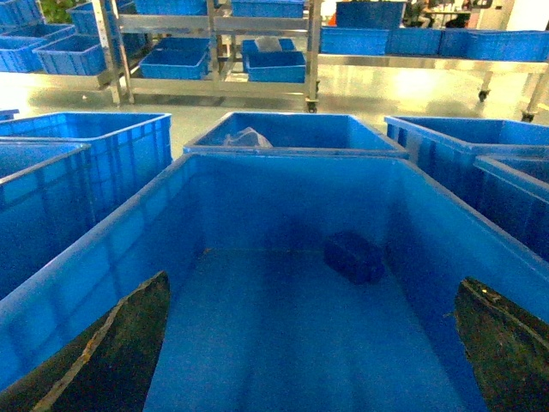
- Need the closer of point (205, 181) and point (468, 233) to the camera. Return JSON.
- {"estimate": "point (468, 233)"}
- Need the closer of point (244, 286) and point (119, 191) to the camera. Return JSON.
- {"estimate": "point (244, 286)"}
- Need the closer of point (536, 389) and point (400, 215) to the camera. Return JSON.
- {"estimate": "point (536, 389)"}
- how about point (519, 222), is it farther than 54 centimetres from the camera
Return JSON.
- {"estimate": false}
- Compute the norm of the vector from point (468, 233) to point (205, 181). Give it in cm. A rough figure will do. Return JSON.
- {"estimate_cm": 35}
